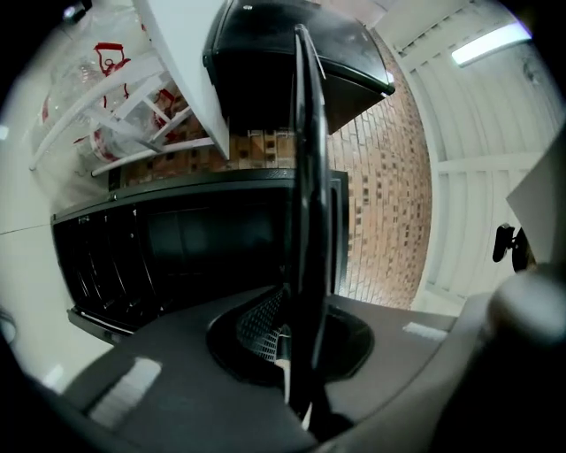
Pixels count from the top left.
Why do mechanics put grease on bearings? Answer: Grease reduces friction and wear between the moving parts.
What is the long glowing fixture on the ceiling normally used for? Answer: It is normally used to light up the room.
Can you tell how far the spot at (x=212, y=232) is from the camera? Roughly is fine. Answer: 48 cm
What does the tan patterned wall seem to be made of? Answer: It seems to be made of bricks.
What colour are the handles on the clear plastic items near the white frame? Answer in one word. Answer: Red
